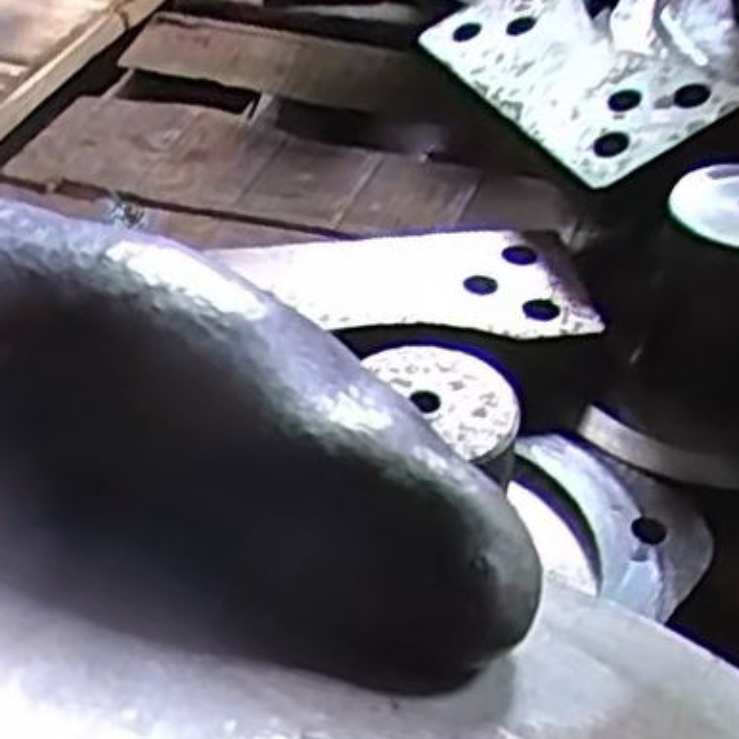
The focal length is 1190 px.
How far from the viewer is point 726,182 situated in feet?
1.250

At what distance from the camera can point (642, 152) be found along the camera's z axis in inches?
15.67

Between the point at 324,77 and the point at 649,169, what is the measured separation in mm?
241

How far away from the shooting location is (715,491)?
14.39 inches

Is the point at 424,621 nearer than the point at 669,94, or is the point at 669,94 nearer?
the point at 424,621

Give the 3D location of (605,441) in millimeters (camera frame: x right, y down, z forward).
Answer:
(75, 23, 384)

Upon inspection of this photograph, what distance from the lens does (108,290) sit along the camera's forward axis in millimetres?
139

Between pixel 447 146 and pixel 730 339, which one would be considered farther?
pixel 447 146

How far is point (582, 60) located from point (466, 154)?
0.261 feet

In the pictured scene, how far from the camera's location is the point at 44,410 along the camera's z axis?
140mm

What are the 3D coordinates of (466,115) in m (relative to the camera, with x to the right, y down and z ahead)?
(0.037, -0.098, 0.472)

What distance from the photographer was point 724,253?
1.192 ft

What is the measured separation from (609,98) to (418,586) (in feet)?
1.016

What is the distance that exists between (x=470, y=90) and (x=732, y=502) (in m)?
0.189

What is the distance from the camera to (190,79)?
61.7cm

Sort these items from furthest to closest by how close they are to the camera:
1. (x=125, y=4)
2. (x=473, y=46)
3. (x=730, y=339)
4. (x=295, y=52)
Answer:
(x=125, y=4)
(x=295, y=52)
(x=473, y=46)
(x=730, y=339)

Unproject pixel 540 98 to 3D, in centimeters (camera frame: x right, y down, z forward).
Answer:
(6.1, -9.6, 43.5)

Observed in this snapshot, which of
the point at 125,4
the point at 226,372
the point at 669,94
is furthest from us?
the point at 125,4

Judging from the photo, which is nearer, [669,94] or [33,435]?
[33,435]

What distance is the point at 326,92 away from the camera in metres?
0.586

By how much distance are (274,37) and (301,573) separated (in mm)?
517

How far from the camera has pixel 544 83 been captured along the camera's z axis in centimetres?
43.9

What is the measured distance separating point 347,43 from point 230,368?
49.7 cm
